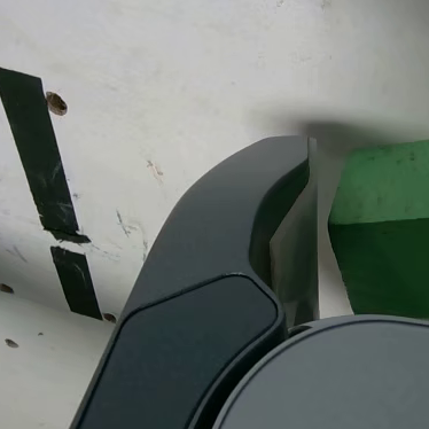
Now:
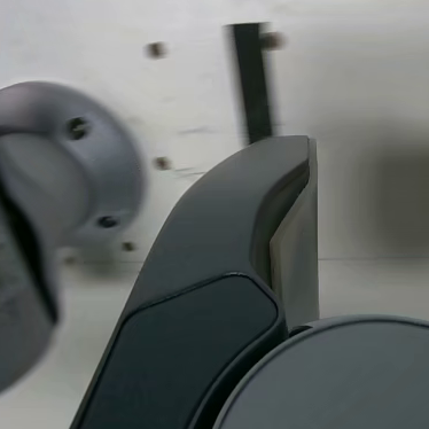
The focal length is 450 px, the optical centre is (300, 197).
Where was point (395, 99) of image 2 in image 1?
hidden
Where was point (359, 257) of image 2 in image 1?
hidden
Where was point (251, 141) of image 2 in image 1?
[46, 204]
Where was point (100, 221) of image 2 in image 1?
out of view
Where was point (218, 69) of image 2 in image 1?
out of view
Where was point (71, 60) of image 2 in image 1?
out of view
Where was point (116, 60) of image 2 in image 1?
out of view
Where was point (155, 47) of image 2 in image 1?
out of view
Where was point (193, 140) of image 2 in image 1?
out of view
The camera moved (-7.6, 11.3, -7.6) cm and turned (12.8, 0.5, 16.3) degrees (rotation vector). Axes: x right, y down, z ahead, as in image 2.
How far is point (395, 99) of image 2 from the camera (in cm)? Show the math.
In image 1: hidden, so can't triangulate
Depth by eye: about 25.2 cm
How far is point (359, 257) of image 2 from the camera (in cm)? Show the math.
In image 1: hidden, so can't triangulate
Depth by eye: about 30.4 cm
